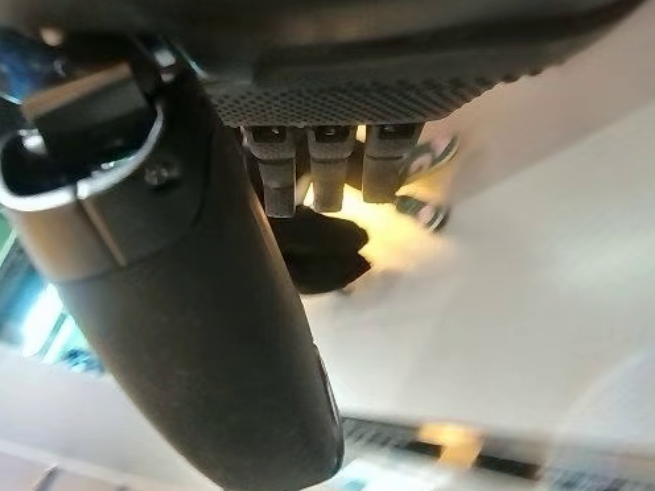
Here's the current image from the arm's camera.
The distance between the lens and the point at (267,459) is 0.081 m.
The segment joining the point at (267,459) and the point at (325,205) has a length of 0.095 m.
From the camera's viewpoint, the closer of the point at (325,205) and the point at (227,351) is the point at (227,351).
